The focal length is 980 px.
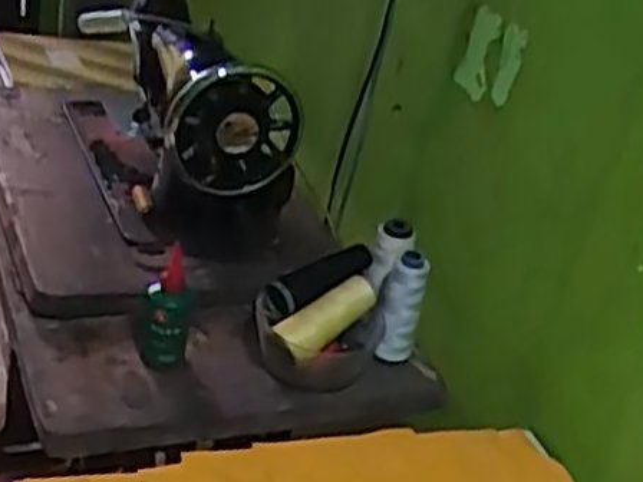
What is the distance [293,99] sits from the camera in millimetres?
1011

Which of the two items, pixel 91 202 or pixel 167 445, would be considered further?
pixel 91 202

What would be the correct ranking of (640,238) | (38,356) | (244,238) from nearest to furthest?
(640,238)
(38,356)
(244,238)

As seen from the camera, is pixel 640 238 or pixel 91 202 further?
pixel 91 202

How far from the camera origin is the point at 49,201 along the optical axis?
108.4cm

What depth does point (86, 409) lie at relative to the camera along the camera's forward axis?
0.853 metres

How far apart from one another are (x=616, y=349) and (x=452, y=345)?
0.249 m

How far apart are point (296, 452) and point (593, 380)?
0.885 ft

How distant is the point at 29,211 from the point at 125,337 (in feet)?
0.846

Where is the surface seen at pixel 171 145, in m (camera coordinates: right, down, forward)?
(-0.154, -0.098, 1.013)

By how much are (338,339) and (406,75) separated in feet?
1.132

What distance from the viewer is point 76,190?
3.823 feet

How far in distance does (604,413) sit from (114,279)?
51.8cm

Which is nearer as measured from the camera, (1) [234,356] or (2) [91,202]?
(1) [234,356]

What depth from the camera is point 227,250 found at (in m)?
1.126

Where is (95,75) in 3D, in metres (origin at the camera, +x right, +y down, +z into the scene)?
(-0.345, -0.253, 1.510)

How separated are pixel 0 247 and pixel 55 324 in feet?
0.628

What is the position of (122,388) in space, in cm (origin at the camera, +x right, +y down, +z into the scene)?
(-18.0, 13.3, 88.1)

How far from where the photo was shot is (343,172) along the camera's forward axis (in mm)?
1215

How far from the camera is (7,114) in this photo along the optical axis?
131.5 cm

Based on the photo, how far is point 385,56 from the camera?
1.140 meters

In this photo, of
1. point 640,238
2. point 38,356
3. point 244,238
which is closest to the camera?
point 640,238

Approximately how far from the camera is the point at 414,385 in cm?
95.9
